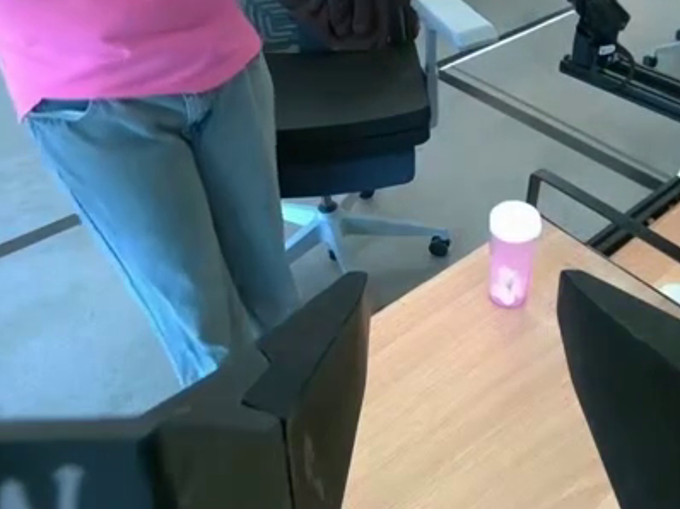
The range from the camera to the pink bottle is 29 centimetres.
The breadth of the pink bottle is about 2 centimetres.
